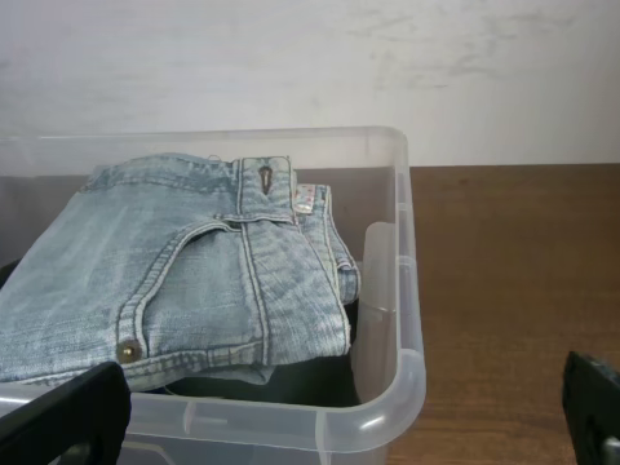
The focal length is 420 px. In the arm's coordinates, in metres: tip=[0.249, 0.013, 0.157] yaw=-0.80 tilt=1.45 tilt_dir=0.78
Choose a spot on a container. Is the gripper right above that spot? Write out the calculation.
Container: pixel (27, 173)
Going straight down, the gripper lands: below the picture
Offset right in the picture ≈ -0.297 m
Offset up in the picture ≈ 0.309 m
Picture right, in the arm's axes = (cos(yaw), sin(yaw)) = (cos(-0.80), sin(-0.80)) = (0.697, -0.717)
Picture up, in the arm's axes = (-sin(yaw), cos(yaw)) = (0.717, 0.697)
Move = offset right · picture right + offset up · picture up = -0.297 · (0.697, -0.717) + 0.309 · (0.717, 0.697) = (0.015, 0.428) m
Target = tip + move = (0.249, 0.013) + (0.015, 0.428) = (0.264, 0.441) m
Length of the move = √(0.015² + 0.428²) = 0.428 m
Lined up (within 0.02 m)? 0.428 ≥ 0.02, so no
